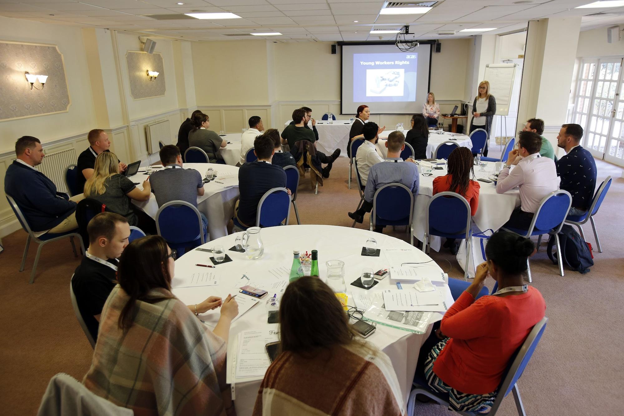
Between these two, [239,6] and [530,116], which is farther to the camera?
[530,116]

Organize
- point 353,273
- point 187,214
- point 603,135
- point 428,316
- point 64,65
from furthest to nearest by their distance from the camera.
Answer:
point 603,135
point 64,65
point 187,214
point 353,273
point 428,316

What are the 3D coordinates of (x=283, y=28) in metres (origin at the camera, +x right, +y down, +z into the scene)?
(-0.55, -3.43, 7.88)

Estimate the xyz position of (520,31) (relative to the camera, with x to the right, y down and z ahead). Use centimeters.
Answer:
(444, -376, 879)

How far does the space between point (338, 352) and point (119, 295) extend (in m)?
0.98

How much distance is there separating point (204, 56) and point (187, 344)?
10671 millimetres

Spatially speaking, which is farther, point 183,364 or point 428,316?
point 428,316

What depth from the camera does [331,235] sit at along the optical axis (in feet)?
10.1

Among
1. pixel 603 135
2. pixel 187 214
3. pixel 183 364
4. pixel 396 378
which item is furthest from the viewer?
pixel 603 135

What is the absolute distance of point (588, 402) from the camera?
2.54 m

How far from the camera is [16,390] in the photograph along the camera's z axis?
2.72m

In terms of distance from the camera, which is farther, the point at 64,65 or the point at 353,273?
the point at 64,65

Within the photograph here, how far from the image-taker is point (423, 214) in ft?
14.4

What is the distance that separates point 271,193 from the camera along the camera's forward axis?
3896 mm

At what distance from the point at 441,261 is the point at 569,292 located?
1.18m

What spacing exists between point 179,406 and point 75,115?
670 centimetres

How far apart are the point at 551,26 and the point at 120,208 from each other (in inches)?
294

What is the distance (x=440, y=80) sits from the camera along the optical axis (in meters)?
11.8

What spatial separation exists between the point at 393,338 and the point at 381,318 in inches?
6.2

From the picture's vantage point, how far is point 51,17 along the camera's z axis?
5543 millimetres

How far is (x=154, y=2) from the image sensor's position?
461 centimetres

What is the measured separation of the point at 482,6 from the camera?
542cm

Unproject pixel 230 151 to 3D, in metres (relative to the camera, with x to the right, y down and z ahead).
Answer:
(-1.35, -0.93, 6.79)
